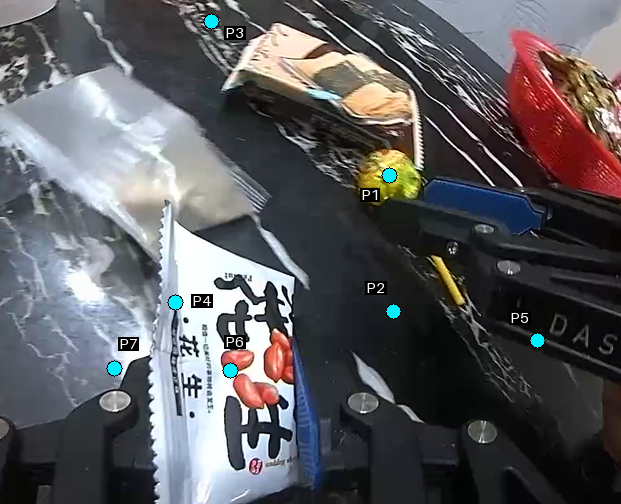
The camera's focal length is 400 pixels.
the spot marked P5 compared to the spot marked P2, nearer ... the spot marked P5
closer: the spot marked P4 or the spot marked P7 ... the spot marked P4
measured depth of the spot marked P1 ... 167 millimeters
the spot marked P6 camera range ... 90 millimeters
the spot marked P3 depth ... 221 millimeters
